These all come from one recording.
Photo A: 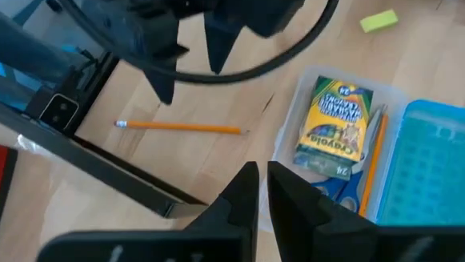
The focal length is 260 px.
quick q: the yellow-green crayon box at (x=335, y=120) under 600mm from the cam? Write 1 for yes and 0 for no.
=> 1
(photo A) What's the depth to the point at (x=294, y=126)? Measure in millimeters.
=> 347mm
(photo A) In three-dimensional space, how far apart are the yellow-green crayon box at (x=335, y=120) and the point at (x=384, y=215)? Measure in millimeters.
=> 132mm
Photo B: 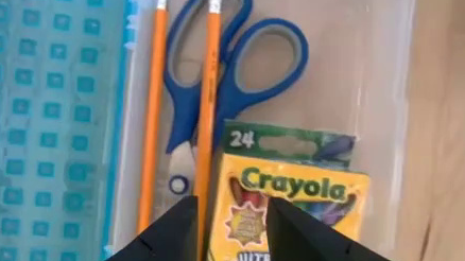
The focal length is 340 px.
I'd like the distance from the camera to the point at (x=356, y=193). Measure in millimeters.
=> 168mm
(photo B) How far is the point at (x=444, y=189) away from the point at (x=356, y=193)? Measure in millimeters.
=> 74mm
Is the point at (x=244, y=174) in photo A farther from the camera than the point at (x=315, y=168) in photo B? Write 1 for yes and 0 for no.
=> 0
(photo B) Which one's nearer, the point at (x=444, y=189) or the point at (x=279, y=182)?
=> the point at (x=279, y=182)
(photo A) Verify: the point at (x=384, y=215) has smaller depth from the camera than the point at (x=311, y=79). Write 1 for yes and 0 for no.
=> 1
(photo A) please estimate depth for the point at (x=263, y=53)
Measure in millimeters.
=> 381mm
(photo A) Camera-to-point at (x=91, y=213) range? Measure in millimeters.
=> 346mm
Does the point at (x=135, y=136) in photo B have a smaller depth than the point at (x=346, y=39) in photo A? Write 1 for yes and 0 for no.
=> 1
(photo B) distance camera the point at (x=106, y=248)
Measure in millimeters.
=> 186mm
